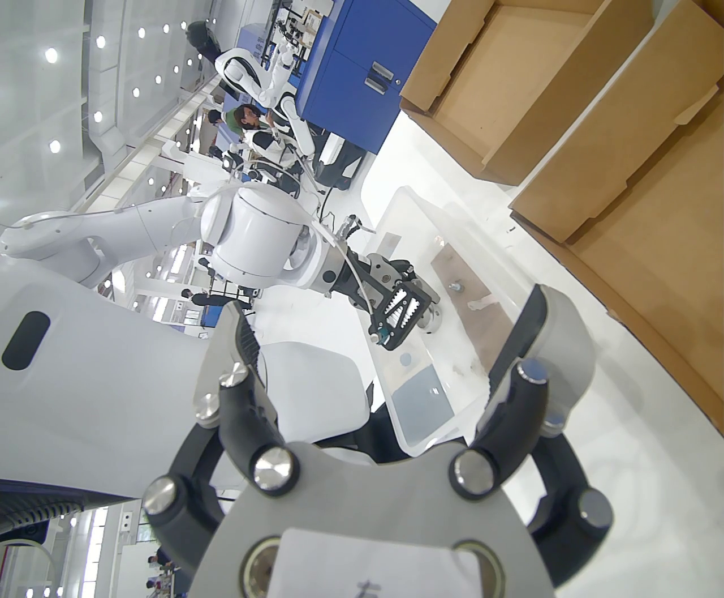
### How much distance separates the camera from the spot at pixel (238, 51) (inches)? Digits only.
67.8

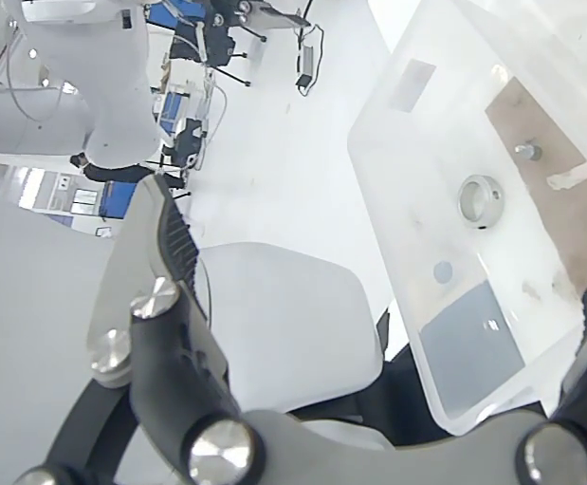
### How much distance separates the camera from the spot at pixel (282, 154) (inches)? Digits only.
120.1

